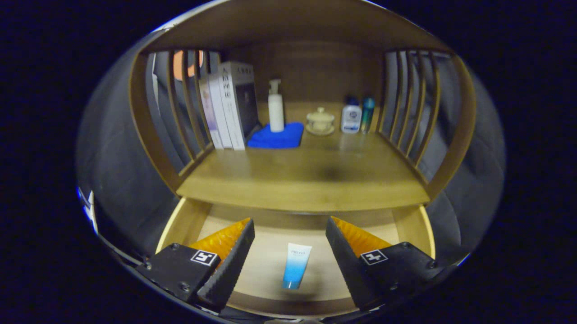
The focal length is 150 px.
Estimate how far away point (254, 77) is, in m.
0.393
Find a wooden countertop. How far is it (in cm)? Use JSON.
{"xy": [306, 180], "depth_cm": 25.1}
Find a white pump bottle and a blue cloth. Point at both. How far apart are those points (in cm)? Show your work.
White pump bottle: at (276, 108), depth ≈ 40.8 cm
Blue cloth: at (276, 136), depth ≈ 38.0 cm
Offset across the image ≈ 11.0 cm
Depth offset = 40.8 - 38.0 = 2.8 cm
Total distance = sqrt(offset across the image^2 + depth offset^2) = sqrt(11.0^2 + 2.8^2) = 11.4 cm
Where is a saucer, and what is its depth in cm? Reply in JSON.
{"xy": [317, 132], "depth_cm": 40.7}
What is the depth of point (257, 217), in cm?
32.7
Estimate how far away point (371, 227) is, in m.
0.272
